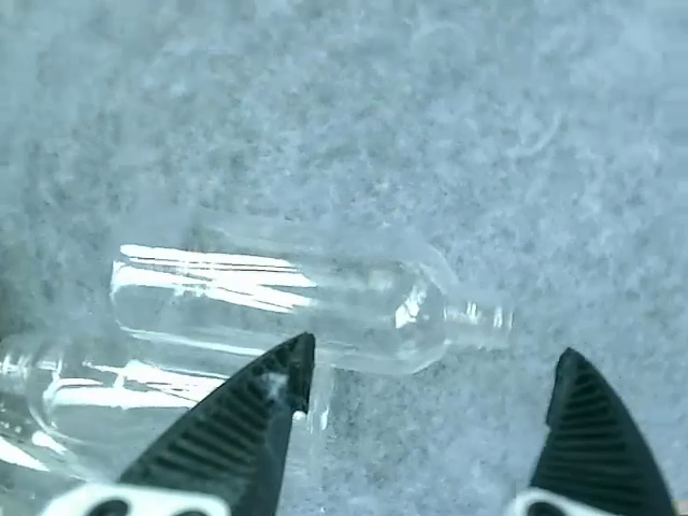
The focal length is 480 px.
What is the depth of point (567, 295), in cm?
15.9
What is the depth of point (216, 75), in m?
0.15
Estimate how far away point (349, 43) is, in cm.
14.5
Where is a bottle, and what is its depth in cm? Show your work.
Position in the image: (206, 278)
Endpoints: (112, 273), (511, 313)
Span in the image = √((511 - 112)² + (313 - 273)²) = 401 px
Physical span ≈ 14.1 cm
Distance = focal length · physical span / span in the image = 480 · 14.1 / 401 = 16.9 cm
